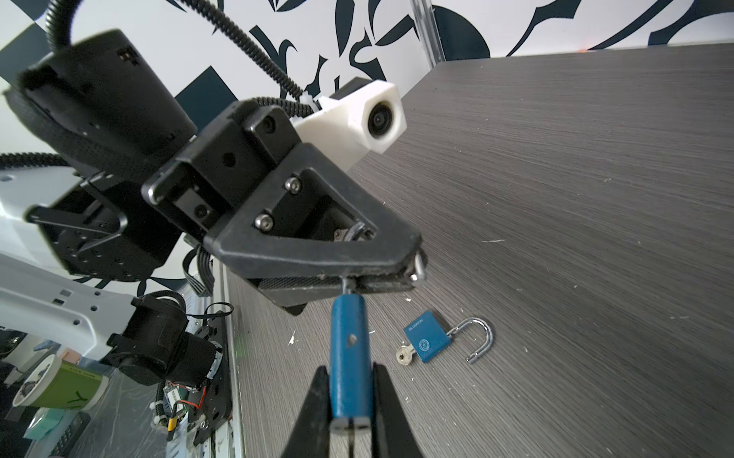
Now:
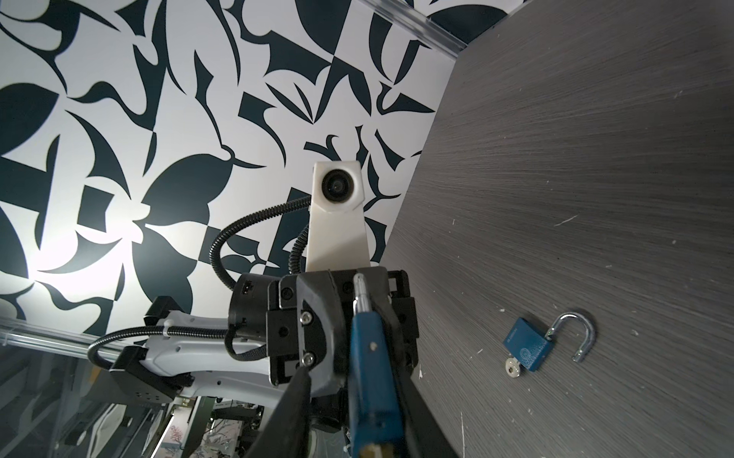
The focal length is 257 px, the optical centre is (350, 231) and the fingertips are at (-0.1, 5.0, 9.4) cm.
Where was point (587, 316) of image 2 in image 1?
[490, 325]
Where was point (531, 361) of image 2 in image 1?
[427, 353]
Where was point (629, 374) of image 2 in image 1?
[511, 383]
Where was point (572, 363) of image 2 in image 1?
[463, 363]
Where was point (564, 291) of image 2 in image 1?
[474, 299]
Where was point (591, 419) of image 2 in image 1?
[465, 416]
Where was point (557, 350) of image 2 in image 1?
[451, 349]
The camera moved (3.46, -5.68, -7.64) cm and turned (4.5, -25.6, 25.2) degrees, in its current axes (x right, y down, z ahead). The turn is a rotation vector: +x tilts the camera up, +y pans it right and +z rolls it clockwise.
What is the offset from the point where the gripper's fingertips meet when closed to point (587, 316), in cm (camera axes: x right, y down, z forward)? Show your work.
Same point in image 1: (490, 325)
Lens distortion: small
With the camera's turn undone = (490, 325) rotated by (-4.5, 25.6, -25.2) degrees = (772, 262)
Disparity in x = 772 - 587 = 185 px
Pixels from centre = 772 - 350 = 422 px
Depth = (focal length · move right - pixels from centre · move ahead) / disparity = (257 · 3.46 - 422 · (-7.64)) / 185 = (889.22 - (-3224.08)) / 185 = 4113.3 / 185 = 22.2 cm
Right of the camera ≈ 20.5 cm
Down from the camera ≈ 6.8 cm
From the fingertips = (right, down, depth) - fingertips = (20.5, 6.8, 22.2) - (-0.1, 5.0, 9.4) = (20.6, 1.8, 12.8) cm
Between the fingers? no
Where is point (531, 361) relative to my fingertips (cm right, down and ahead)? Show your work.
Same point in image 1: (427, 353)
Lens distortion: small
With the camera's turn undone = (427, 353) rotated by (-4.5, 25.6, -25.2) degrees = (667, 333)
Disparity in x = 667 - 531 = 136 px
Pixels from centre = 667 - 350 = 317 px
Depth = (focal length · move right - pixels from centre · move ahead) / disparity = (257 · 3.46 - 317 · (-7.64)) / 136 = (889.22 - (-2421.88)) / 136 = 3311.1 / 136 = 24.3 cm
Right of the camera ≈ 17.2 cm
Down from the camera ≈ 11.5 cm
From the fingertips = (right, down, depth) - fingertips = (17.2, 11.5, 24.3) - (-0.1, 5.0, 9.4) = (17.3, 6.5, 14.9) cm
Between the fingers? no
